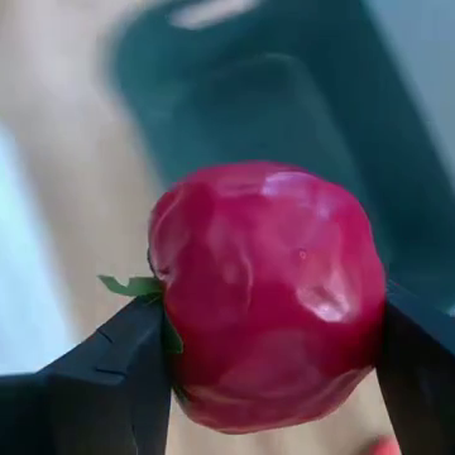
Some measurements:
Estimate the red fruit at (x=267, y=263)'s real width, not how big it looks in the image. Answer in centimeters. 4.7
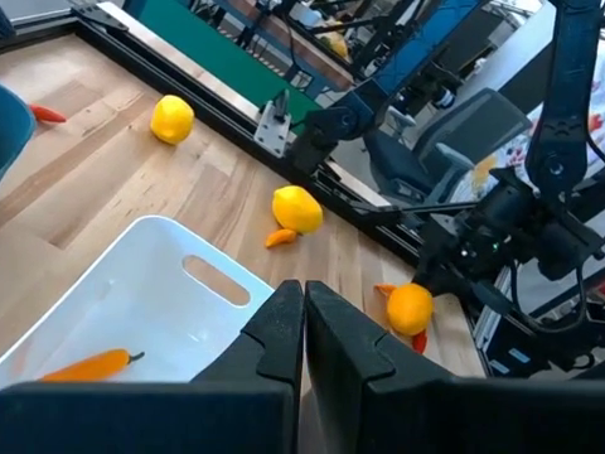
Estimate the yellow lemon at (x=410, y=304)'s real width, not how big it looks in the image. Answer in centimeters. 5.7
